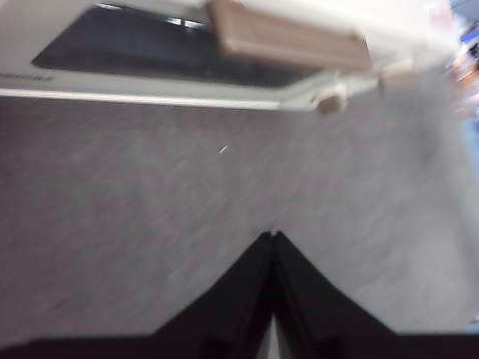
**The handle relative to the end effector axis, up/down, as seen from the wrist camera? Reply in plain English.**
Viewed through the wrist-mounted camera, the handle is displaced vertically from the gripper's boresight by 4.4 centimeters up.

**How far must the end effector move forward until its tips are level with the handle? Reply in plain English.**
In the gripper's forward direction, the gap from the tips to the handle measures 15.0 centimeters.

**sideways move needed to align with the handle? Reply in plain English.**
The TCP must translate sideways to align with the handle, by 0.7 centimeters right.

